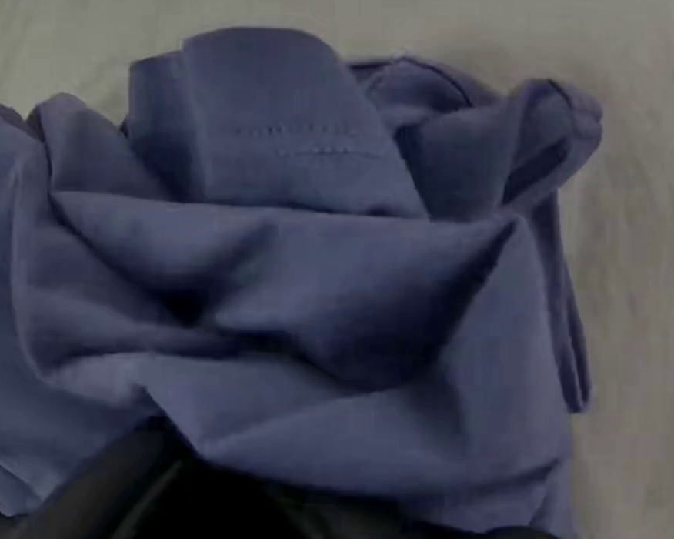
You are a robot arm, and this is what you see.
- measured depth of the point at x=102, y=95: 163 millimetres
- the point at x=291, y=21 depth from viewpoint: 134 millimetres
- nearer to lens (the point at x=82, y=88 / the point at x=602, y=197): the point at x=602, y=197
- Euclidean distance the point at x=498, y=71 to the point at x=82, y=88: 179 millimetres
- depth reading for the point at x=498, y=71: 111 millimetres
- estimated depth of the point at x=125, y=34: 164 millimetres
